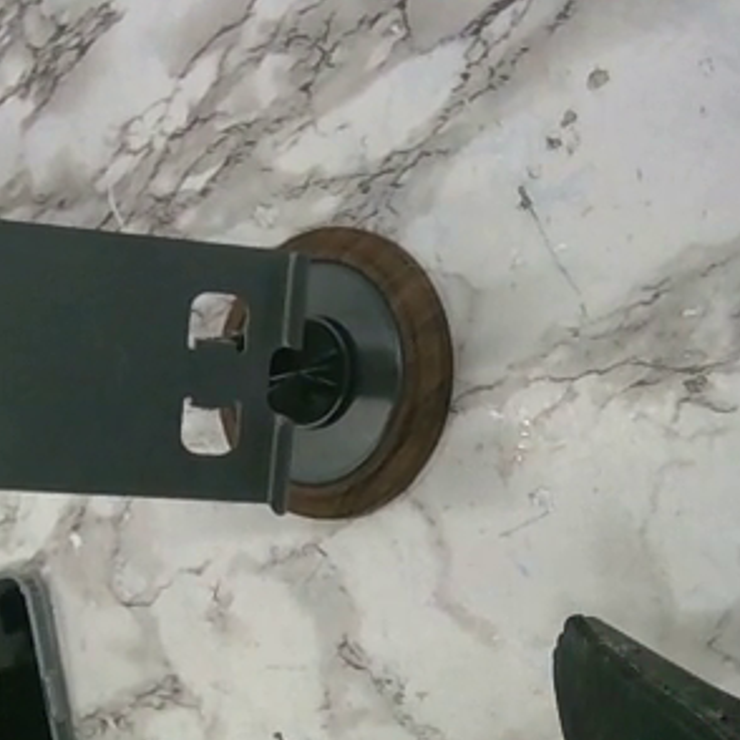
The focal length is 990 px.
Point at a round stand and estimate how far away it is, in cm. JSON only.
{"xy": [366, 391], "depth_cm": 30.3}
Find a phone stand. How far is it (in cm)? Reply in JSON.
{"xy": [71, 353], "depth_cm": 25.1}
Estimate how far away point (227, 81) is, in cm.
34.8
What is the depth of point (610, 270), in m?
0.26
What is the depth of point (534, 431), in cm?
27.9
